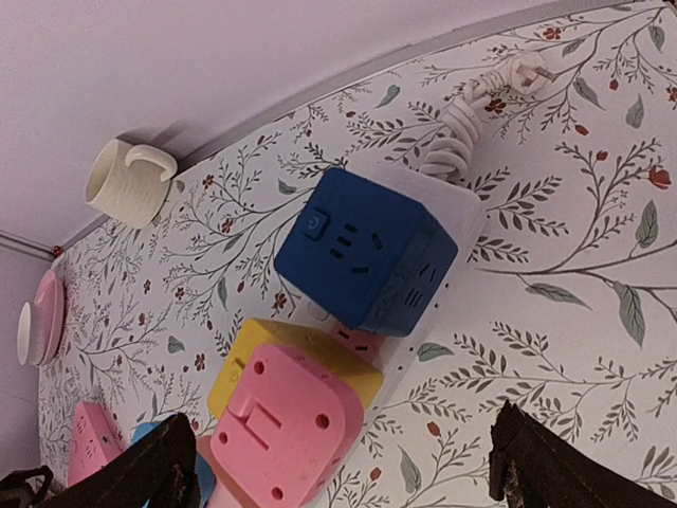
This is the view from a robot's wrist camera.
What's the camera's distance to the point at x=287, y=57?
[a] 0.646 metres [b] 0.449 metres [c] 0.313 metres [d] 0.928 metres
[c]
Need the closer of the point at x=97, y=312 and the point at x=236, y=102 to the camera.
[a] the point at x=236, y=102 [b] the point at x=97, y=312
[a]
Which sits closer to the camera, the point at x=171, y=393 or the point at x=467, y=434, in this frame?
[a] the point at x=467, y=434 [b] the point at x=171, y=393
[a]
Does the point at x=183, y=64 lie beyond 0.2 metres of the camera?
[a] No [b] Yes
[b]
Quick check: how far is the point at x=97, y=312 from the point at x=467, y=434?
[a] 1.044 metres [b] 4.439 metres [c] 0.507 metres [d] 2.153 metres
[c]
